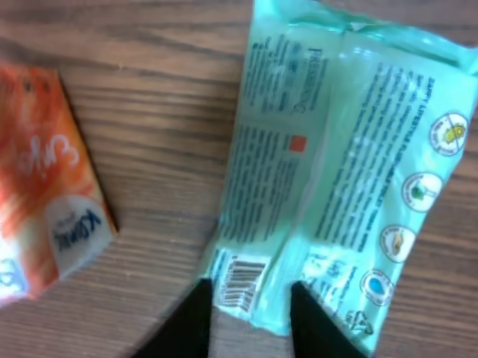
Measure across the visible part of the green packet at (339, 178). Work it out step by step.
Actual size ≈ 6.6 cm
Edge pixels: (231, 151), (433, 203)
Apparent size = √((433 − 231)² + (203 − 151)²) = 209 px
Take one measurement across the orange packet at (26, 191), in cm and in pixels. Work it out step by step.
Actual size ≈ 7.9 cm
Edge pixels: (26, 67), (26, 296)
Apparent size = 296 − 67 = 229 px
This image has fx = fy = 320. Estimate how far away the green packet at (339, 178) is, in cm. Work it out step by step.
Distance from the camera = focal length × actual size ÷ apparent size = 320 × 6.6 ÷ 209 = 10.1 cm
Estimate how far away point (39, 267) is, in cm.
9.9
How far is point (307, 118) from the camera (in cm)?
10.1
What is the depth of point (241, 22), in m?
0.12
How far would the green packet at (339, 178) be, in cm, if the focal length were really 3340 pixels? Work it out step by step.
Distance from the camera = focal length × actual size ÷ apparent size = 3340 × 6.6 ÷ 209 = 105.5 cm
